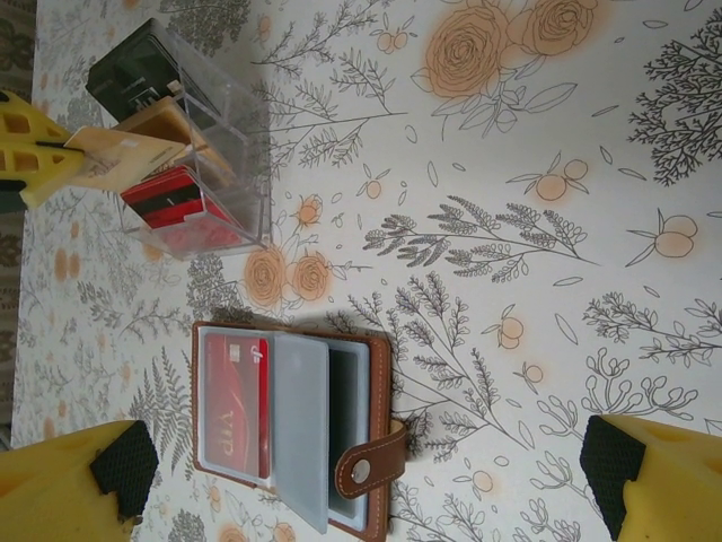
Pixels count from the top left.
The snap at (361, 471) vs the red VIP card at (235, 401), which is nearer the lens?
The snap is closer to the camera.
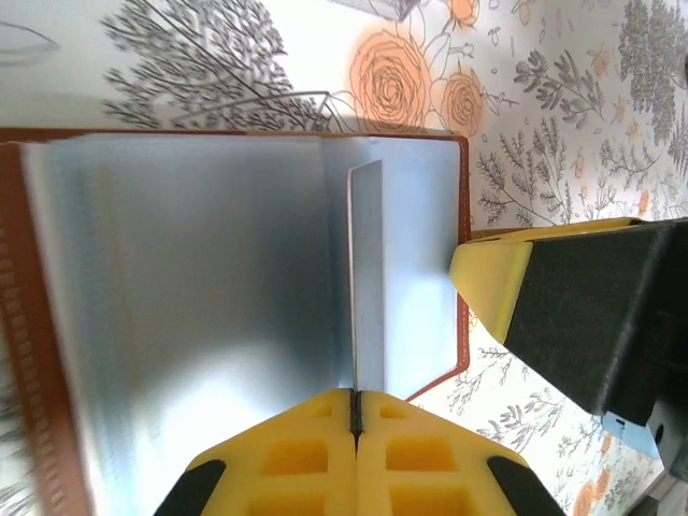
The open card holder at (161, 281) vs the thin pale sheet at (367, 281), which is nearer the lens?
The open card holder is closer to the camera.
